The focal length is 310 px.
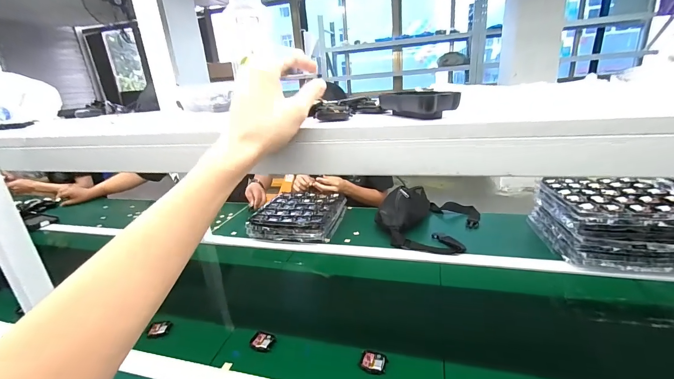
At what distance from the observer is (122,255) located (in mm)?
235

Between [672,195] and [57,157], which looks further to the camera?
[672,195]

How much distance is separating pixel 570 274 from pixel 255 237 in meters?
0.860

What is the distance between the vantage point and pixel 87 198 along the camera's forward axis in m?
1.494

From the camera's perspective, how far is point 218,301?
1.087 metres

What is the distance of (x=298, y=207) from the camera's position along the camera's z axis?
3.549 feet

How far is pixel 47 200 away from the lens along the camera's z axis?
1.472 metres

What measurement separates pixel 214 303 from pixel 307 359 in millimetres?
628

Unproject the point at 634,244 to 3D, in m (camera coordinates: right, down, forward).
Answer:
(0.664, 0.122, 0.691)

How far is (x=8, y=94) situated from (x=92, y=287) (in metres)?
1.104

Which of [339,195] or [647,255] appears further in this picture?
[339,195]

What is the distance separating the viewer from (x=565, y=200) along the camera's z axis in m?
0.771

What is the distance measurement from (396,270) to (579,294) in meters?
0.441

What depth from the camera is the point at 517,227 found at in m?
0.983

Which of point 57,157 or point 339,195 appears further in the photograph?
point 339,195

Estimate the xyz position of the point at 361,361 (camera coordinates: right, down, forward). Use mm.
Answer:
(43, 300, 538)

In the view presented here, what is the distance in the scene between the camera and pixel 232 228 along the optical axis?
1104mm

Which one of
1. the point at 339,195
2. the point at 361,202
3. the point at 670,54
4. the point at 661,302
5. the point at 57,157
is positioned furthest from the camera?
the point at 361,202

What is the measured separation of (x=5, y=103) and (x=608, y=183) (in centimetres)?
169.0

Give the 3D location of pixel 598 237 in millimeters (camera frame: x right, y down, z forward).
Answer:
(598, 110, 708)

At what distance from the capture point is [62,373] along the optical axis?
197 mm

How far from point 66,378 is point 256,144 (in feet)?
0.701

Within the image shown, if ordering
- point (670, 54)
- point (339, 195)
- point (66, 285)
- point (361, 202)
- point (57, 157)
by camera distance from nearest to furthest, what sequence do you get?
point (66, 285)
point (670, 54)
point (57, 157)
point (339, 195)
point (361, 202)
